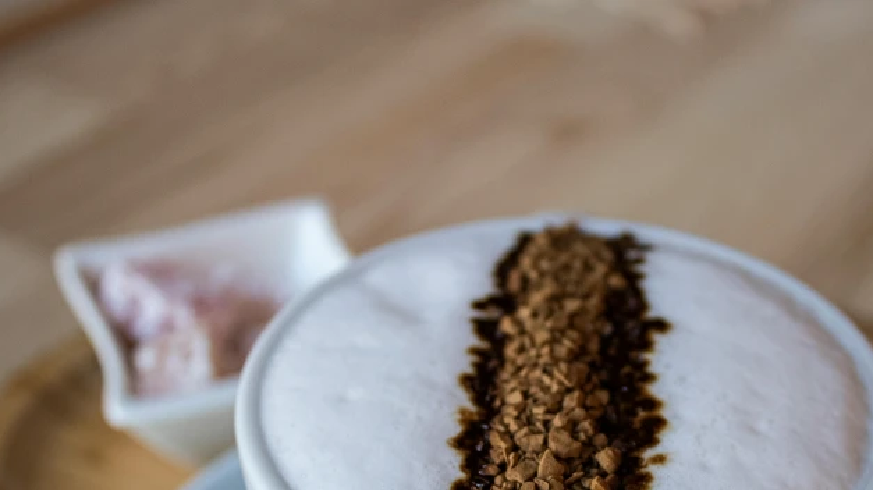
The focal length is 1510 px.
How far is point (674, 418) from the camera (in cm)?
22.3
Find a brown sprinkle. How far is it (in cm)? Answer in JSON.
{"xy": [556, 421], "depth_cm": 22.2}
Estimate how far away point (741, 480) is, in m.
0.21
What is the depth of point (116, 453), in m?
0.32
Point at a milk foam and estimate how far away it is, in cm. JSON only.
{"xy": [708, 384], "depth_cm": 22.7}
